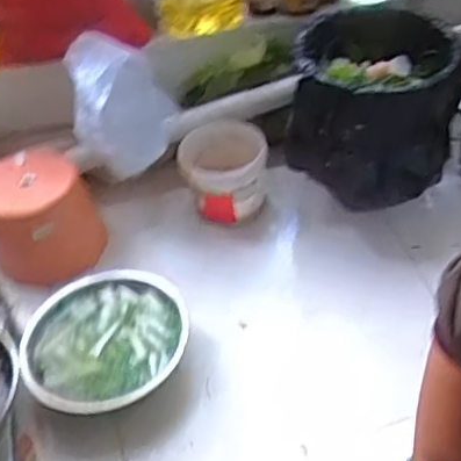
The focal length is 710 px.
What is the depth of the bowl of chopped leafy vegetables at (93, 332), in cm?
160.6
